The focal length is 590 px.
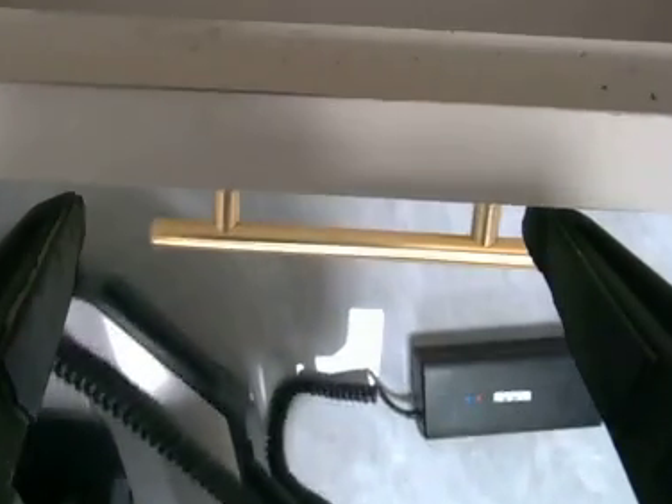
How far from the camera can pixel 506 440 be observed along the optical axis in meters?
0.810

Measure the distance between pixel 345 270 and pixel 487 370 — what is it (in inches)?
8.21

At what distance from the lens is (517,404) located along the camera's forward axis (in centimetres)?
75.2

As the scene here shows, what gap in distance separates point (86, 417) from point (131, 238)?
25.7 cm

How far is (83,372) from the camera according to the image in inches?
17.11

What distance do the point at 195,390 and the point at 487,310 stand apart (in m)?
0.416

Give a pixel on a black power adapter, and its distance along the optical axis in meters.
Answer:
(503, 399), 0.748 meters

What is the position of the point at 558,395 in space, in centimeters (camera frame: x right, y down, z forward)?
(26.6, 17.3, 75.3)

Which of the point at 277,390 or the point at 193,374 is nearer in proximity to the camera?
the point at 193,374

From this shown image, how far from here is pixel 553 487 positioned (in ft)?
2.761

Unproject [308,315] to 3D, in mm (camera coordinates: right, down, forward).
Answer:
(-37, 78, 734)

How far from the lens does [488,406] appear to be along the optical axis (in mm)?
749

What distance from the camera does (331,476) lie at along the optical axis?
809 mm

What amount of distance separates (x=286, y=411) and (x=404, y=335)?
0.183 m

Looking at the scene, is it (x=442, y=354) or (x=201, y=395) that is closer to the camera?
(x=201, y=395)

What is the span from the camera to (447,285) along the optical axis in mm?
742

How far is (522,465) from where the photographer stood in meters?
0.826
